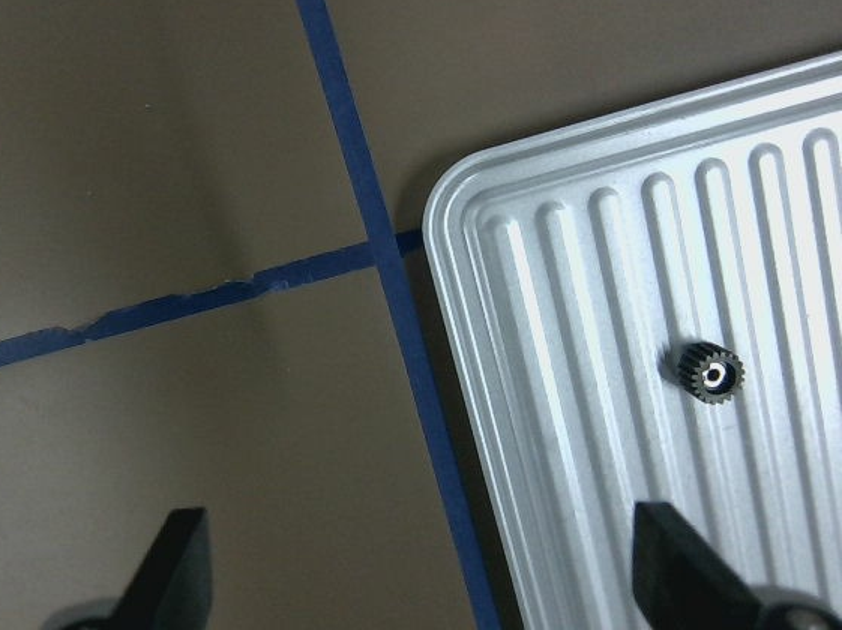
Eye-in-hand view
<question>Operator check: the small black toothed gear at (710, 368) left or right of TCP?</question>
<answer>Right.</answer>
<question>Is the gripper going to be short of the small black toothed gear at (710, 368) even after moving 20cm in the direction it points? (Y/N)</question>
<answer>N.</answer>
